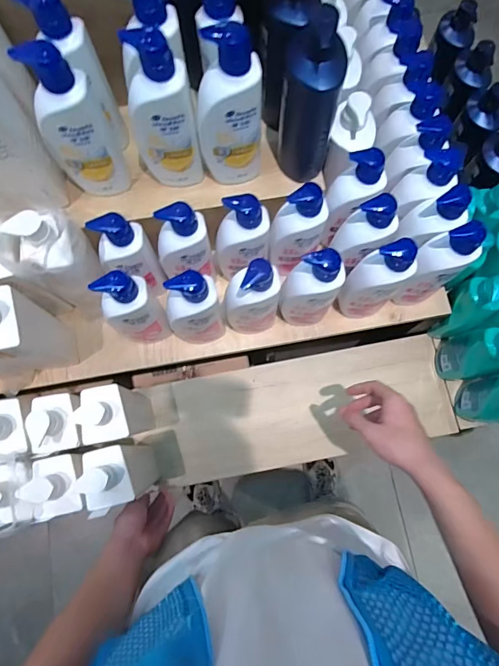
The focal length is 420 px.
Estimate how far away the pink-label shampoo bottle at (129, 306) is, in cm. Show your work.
Edge pixels: (110, 271), (151, 342)
Physical size ≈ 12.1 cm
Apparent size = sqrt((151 - 110)^2 + (342 - 271)^2) = 82 px
Distance = focal length * physical size / apparent size = 420 * 12.1 / 82 = 62.0 cm
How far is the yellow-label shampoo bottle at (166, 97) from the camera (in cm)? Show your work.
Edge pixels: (148, 26), (174, 187)
Physical size ≈ 20.3 cm
Apparent size = sqrt((174 - 148)^2 + (187 - 26)^2) = 163 px
Distance = focal length * physical size / apparent size = 420 * 20.3 / 163 = 52.3 cm
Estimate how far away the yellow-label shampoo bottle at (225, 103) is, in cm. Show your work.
Edge pixels: (231, 22), (228, 184)
Physical size ≈ 20.5 cm
Apparent size = sqrt((231 - 228)^2 + (184 - 22)^2) = 162 px
Distance = focal length * physical size / apparent size = 420 * 20.5 / 162 = 53.1 cm
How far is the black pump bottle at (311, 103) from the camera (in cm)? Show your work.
Edge pixels: (328, 4), (297, 182)
Physical size ≈ 22.4 cm
Apparent size = sqrt((328 - 297)^2 + (182 - 4)^2) = 181 px
Distance = focal length * physical size / apparent size = 420 * 22.4 / 181 = 52.0 cm
